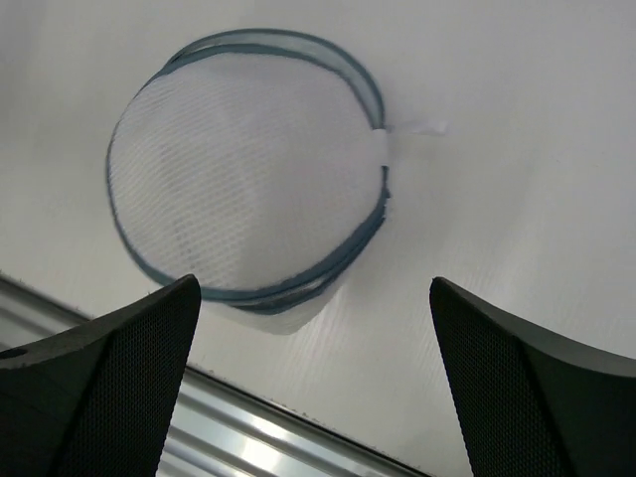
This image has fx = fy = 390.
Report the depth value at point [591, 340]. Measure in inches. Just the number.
11.1

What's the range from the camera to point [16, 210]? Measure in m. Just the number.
0.340

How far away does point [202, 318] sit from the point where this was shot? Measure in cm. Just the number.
31.8

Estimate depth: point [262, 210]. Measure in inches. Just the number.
7.9

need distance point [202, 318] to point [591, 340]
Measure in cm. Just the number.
29.7

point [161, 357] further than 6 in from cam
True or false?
false

